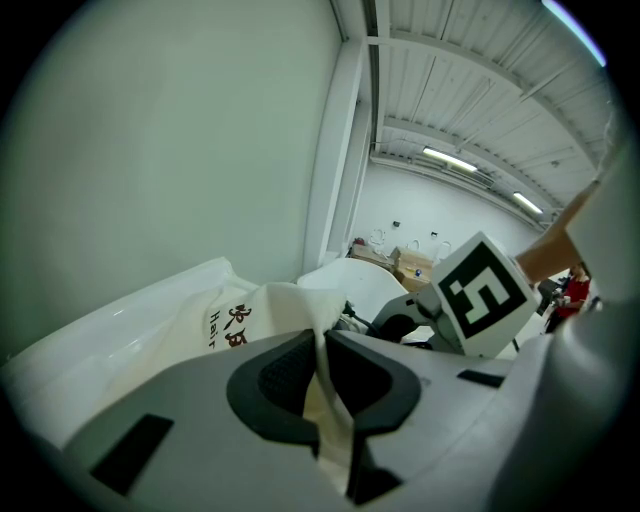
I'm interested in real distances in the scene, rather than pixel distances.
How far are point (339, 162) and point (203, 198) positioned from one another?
3.065 feet

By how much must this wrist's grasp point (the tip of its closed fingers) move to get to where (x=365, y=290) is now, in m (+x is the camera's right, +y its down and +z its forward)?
(0.501, 0.323, 1.480)

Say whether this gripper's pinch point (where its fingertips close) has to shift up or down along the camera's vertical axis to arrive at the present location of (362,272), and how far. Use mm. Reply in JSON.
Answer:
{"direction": "down", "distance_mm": 126}

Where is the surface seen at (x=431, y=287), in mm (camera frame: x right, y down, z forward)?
(109, 30, 125)

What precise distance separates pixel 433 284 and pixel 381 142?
13.174ft

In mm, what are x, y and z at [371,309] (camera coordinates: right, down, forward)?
(513, 521, 1384)

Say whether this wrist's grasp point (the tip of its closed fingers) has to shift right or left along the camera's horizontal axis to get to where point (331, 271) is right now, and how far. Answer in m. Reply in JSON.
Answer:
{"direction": "right", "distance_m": 0.098}

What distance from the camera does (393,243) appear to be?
413.5 cm

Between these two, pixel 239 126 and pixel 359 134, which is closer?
pixel 239 126

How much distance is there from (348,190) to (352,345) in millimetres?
2145

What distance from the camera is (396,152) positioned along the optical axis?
130.94 inches

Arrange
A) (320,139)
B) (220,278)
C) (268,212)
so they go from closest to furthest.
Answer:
(220,278), (268,212), (320,139)

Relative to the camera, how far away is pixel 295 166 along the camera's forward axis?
0.745 metres

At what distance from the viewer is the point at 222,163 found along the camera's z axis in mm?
349

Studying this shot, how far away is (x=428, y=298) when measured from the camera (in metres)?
0.122

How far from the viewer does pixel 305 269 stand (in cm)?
120.8

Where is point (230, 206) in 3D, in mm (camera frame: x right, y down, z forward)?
(-285, -161, 433)

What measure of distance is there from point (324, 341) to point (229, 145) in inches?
20.77

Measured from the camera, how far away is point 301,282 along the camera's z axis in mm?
758

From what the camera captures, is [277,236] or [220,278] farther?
[277,236]

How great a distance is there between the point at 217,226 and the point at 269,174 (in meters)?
0.315

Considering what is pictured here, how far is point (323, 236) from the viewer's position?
1121mm

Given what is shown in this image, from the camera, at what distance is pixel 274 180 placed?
24.24 inches

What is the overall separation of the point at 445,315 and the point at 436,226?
194.78 inches

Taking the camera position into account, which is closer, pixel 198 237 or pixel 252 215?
pixel 198 237

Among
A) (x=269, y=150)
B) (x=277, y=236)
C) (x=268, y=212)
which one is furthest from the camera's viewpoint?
(x=277, y=236)

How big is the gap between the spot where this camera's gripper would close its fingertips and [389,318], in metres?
0.116
